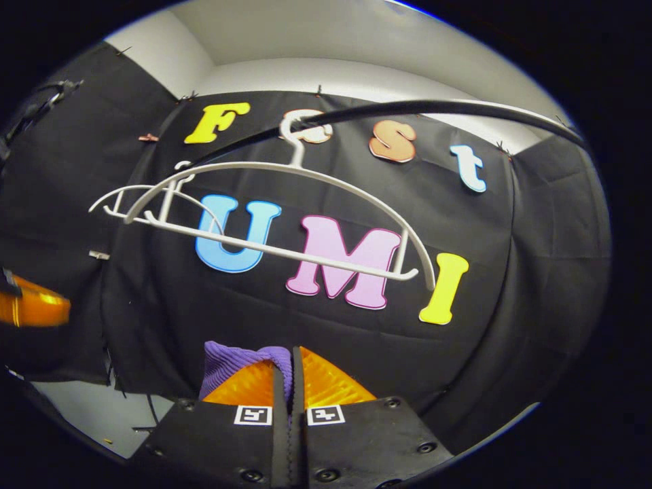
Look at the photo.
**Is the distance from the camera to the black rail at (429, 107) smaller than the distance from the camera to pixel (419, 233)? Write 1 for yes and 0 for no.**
1

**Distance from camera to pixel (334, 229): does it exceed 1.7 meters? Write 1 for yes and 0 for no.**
0

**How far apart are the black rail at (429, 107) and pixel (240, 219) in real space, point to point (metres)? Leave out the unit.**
0.73

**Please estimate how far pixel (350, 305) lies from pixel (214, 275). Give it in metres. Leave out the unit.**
0.51

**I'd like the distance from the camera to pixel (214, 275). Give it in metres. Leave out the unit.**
0.73

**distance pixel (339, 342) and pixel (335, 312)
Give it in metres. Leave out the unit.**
0.13

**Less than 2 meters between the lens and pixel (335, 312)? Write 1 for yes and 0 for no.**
1

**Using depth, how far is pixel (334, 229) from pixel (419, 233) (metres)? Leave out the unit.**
0.32

